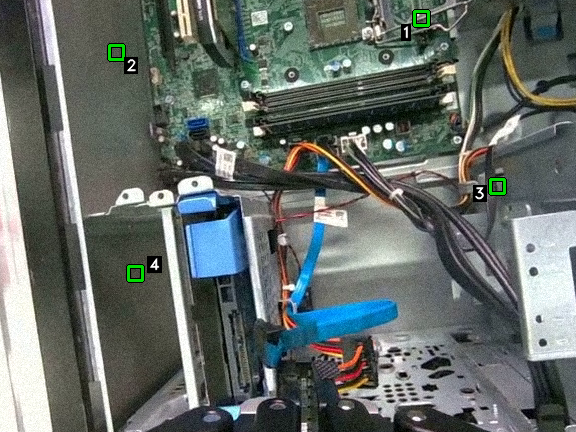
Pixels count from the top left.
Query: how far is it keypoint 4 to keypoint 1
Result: I'd say 27.5 cm.
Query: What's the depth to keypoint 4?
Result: Looks like 27.2 cm.
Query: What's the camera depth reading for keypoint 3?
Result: Around 25.1 cm.
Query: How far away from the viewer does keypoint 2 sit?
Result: Around 28.3 cm.
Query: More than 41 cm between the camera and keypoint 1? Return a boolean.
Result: False
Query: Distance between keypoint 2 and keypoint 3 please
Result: Somewhere around 27.3 cm.
